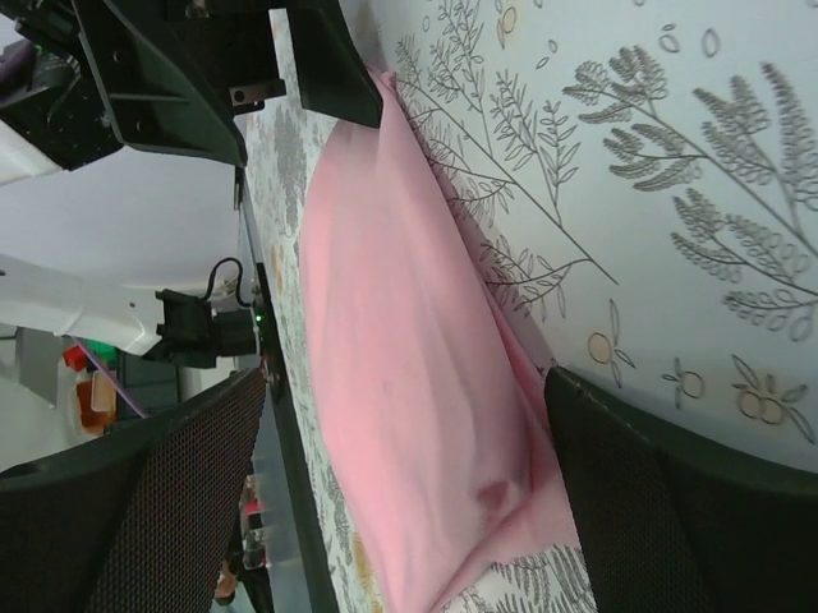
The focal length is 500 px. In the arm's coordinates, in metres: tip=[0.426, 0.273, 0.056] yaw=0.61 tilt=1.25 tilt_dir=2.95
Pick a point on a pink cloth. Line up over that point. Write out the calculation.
Pink cloth: pixel (430, 402)
Spot straight below the gripper: (490, 366)
Gap right in the picture ≈ -0.028 m
Gap up in the picture ≈ -0.019 m
Picture right, in the arm's axes = (cos(yaw), sin(yaw)) = (cos(0.61), sin(0.61)) = (0.820, 0.573)
Picture up, in the arm's axes = (-sin(yaw), cos(yaw)) = (-0.573, 0.820)
Move = gap right × picture right + gap up × picture up = -0.028 × (0.820, 0.573) + (-0.019) × (-0.573, 0.820) = (-0.012, -0.032) m
Target = tip + move = (0.426, 0.273) + (-0.012, -0.032) = (0.414, 0.241) m
Distance to move = √((-0.012)² + (-0.032)²) = 0.034 m
Lined up before the move (within 0.02 m)? 0.034 ≥ 0.02, so no
